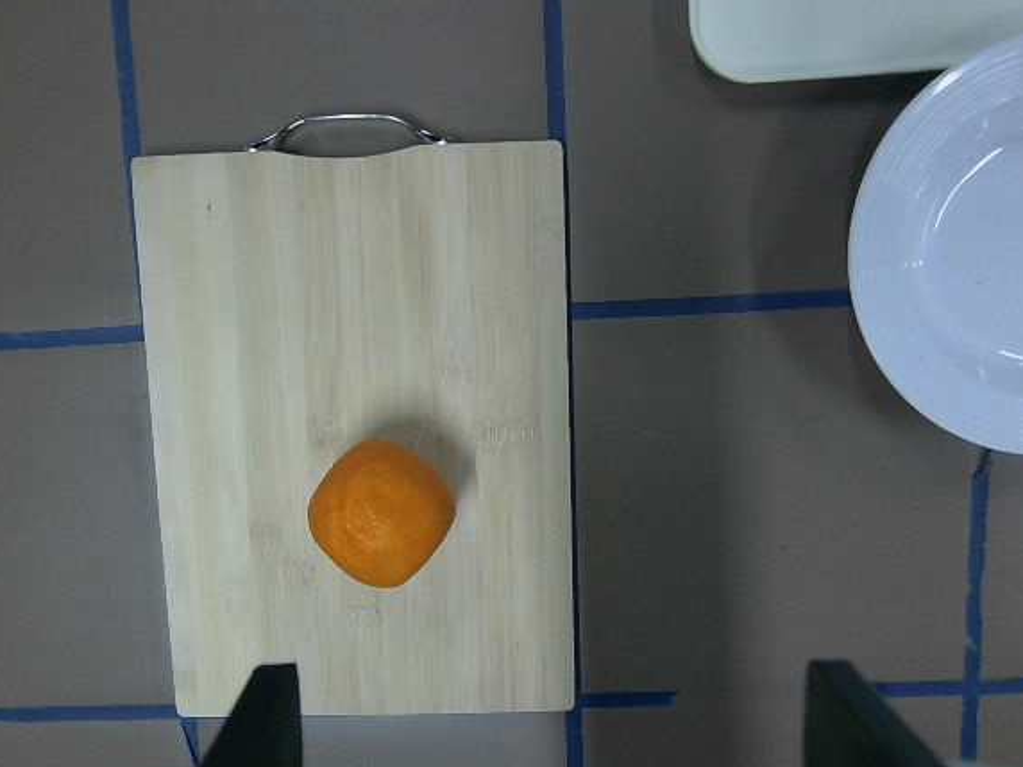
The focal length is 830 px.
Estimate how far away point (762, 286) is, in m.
0.47
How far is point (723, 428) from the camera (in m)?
0.48
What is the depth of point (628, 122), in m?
0.46
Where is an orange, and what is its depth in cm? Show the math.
Position in the image: (381, 514)
Edges: (338, 566), (422, 460)
Size in the image = √((422 − 338)² + (566 − 460)²) = 135 px
True size ≈ 6.9 cm
Depth = focal length × true size / size in the image = 830 × 6.9 / 135 = 42.4 cm
